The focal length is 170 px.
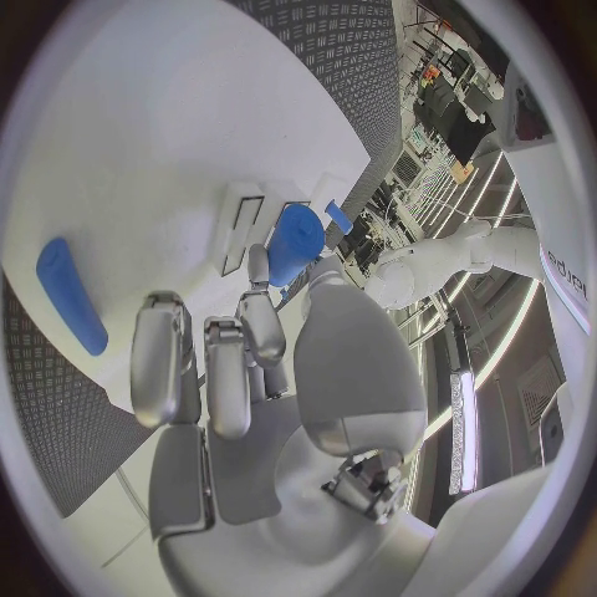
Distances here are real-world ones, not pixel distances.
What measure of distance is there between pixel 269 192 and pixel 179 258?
64mm

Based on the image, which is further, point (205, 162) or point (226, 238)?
point (226, 238)

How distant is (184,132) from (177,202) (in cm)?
2.6

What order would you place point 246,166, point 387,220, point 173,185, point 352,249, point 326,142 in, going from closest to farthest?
point 173,185 → point 246,166 → point 326,142 → point 387,220 → point 352,249

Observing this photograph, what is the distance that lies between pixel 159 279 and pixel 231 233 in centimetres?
4.8

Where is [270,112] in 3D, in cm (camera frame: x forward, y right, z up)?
(6.4, -1.1, 7.4)

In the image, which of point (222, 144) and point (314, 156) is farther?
point (314, 156)

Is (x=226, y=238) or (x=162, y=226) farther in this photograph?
(x=226, y=238)

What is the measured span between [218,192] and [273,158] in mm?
38

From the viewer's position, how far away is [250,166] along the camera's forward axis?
0.080m

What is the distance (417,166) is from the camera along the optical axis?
1.607m

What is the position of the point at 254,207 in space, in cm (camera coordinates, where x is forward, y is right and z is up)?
(9.0, -2.2, 4.2)

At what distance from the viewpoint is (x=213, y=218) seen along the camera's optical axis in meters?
0.085

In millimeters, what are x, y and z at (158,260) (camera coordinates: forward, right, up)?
(71, -70, 16)

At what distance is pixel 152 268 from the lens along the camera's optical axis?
6.9 centimetres

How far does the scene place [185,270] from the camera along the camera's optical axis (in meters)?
0.094

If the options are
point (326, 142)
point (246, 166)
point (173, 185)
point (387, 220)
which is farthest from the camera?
point (387, 220)

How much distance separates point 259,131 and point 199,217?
4.7 centimetres

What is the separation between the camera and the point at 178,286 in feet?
0.318

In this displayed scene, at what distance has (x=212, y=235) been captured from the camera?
0.309 ft

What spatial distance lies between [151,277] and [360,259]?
6.411ft

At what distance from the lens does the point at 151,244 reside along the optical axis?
0.061 meters

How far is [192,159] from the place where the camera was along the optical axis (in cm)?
5.3
